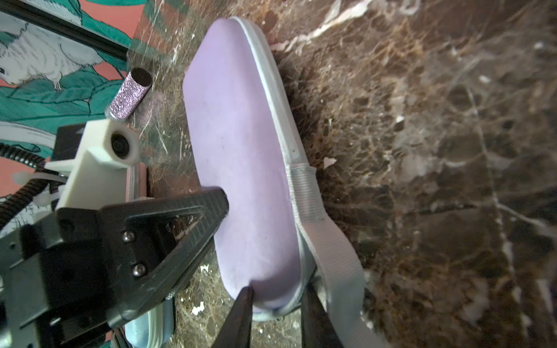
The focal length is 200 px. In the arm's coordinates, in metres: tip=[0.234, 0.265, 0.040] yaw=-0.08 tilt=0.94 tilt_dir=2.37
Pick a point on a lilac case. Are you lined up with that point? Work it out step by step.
Lilac case: at (235, 140)
Where the gripper would land if lowered straight down: (277, 290)
Offset right in the picture ≈ -0.030 m
Offset up in the picture ≈ 0.073 m
Picture right, in the arm's axes = (cos(yaw), sin(yaw)) = (cos(-0.08), sin(-0.08)) = (0.997, -0.080)
Picture up, in the arm's axes = (-sin(yaw), cos(yaw)) = (0.080, 0.997)
Move = offset right · picture right + offset up · picture up = -0.030 · (0.997, -0.080) + 0.073 · (0.080, 0.997) = (-0.024, 0.075) m
Goal = tip + move = (0.234, 0.265) + (-0.024, 0.075) = (0.210, 0.340) m
Length of the move = √((-0.024)² + 0.075²) = 0.079 m
Lined up (within 0.02 m)? 0.079 ≥ 0.02, so no
